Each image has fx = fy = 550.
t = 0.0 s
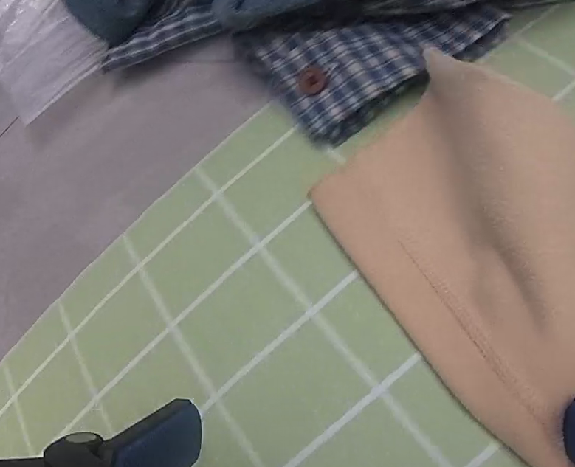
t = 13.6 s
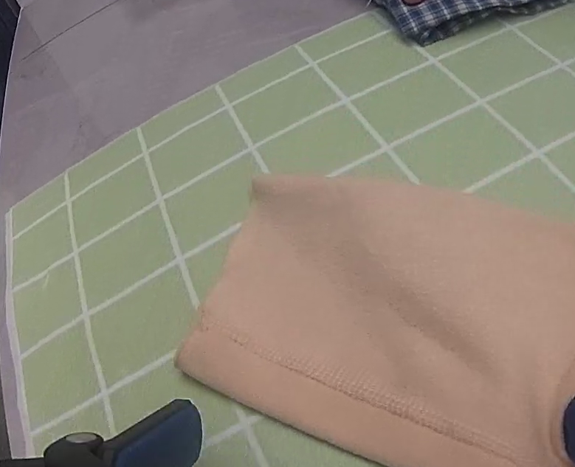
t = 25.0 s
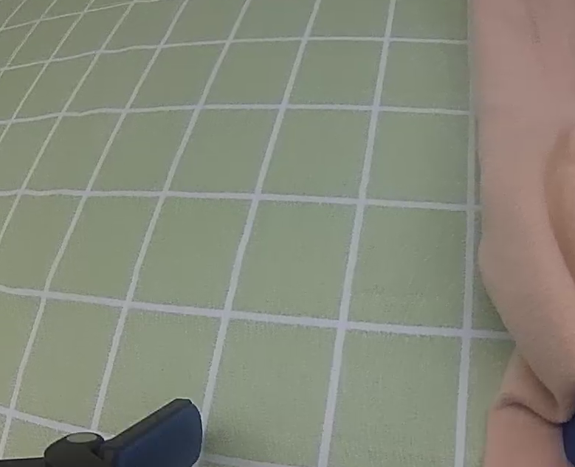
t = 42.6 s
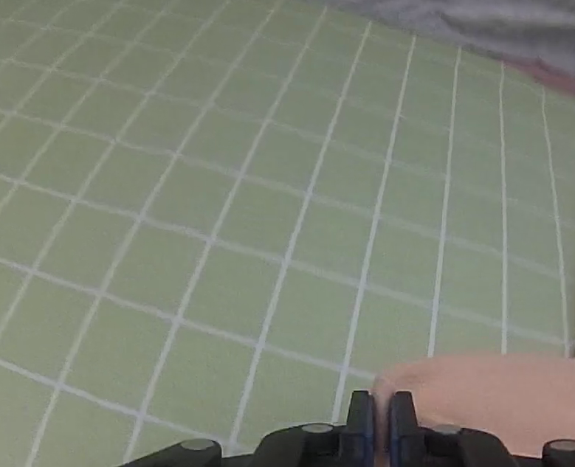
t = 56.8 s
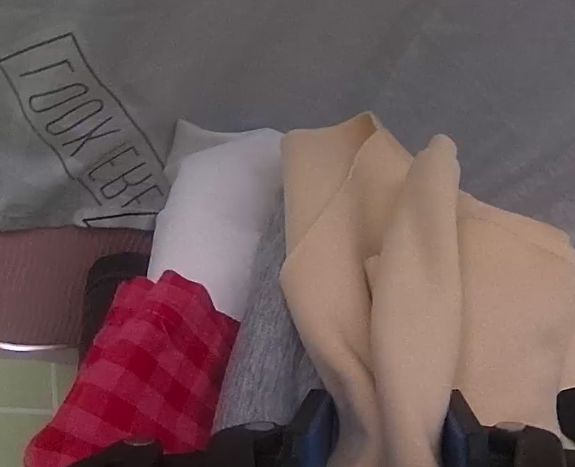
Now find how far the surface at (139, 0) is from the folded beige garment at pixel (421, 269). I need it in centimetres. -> About 15.6 cm.
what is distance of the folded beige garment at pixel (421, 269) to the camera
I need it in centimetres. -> Around 13.7 cm.
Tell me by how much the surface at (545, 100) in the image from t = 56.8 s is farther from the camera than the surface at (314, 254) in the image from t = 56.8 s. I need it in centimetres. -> By about 12.6 cm.
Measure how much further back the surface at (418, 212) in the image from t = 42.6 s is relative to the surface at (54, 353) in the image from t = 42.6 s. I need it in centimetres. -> The surface at (418, 212) in the image from t = 42.6 s sits 8.2 cm further back.
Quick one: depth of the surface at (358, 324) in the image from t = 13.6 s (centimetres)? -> It's roughly 17.3 cm from the lens.
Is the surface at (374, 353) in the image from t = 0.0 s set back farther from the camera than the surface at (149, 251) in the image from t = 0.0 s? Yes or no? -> no
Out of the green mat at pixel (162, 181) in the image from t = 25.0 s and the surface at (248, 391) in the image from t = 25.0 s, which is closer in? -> That would be the surface at (248, 391) in the image from t = 25.0 s.
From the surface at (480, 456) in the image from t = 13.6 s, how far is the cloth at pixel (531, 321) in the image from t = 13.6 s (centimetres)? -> About 4.5 cm.
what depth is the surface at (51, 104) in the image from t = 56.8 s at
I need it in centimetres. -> The depth is 22.4 cm.
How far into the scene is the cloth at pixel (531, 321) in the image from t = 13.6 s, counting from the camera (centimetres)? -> Close to 15.3 cm.
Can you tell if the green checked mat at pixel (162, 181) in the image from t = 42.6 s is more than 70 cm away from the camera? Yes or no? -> no
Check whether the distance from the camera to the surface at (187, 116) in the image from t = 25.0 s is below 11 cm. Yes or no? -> no
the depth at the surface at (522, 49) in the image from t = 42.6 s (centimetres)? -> I'd say 41.6 cm.
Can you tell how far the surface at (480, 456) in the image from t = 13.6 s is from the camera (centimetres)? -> Around 13.5 cm.
